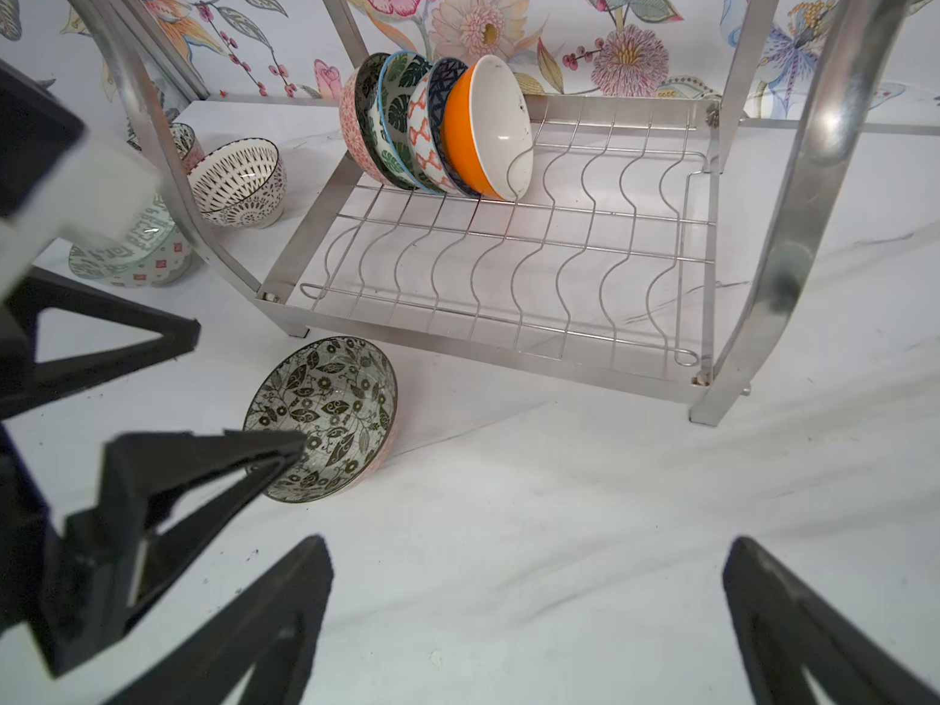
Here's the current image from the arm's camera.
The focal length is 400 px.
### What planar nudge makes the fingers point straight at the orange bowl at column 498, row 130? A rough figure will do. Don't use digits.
Left: nineteen millimetres, then up: seventy millimetres

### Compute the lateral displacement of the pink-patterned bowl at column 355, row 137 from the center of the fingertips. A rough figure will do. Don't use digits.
Left: one hundred forty-eight millimetres

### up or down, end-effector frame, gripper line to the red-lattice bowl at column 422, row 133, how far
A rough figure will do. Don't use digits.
Up: seventy-one millimetres

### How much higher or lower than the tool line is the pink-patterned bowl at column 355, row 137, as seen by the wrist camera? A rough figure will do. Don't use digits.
Up: sixty-seven millimetres

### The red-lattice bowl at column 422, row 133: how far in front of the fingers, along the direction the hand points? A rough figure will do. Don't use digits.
Three hundred nineteen millimetres

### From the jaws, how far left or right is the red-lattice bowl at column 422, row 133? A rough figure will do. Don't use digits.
Left: eighty-two millimetres

